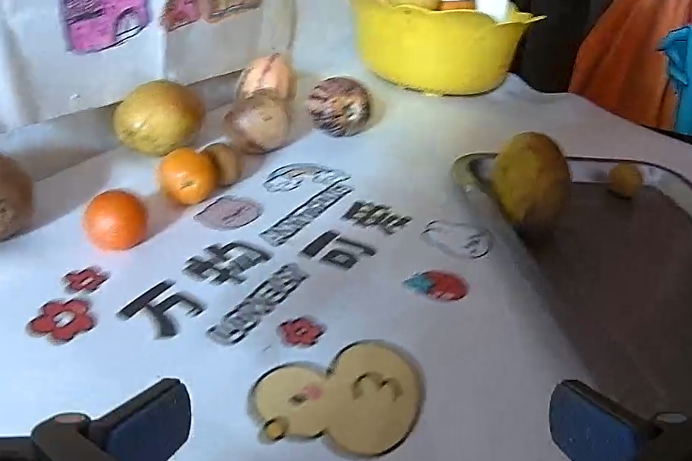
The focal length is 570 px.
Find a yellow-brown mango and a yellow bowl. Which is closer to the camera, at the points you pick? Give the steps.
Yellow-brown mango: at (532, 181), depth ≈ 31.8 cm
Yellow bowl: at (434, 45), depth ≈ 51.6 cm
Comparison: 31.8 < 51.6
Closer to the camera: yellow-brown mango
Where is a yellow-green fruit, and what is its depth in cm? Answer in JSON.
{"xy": [158, 117], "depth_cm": 34.2}
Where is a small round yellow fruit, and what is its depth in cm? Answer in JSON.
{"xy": [625, 179], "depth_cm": 38.9}
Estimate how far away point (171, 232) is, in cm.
29.1
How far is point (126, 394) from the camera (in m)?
0.190
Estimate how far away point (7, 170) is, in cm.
24.4
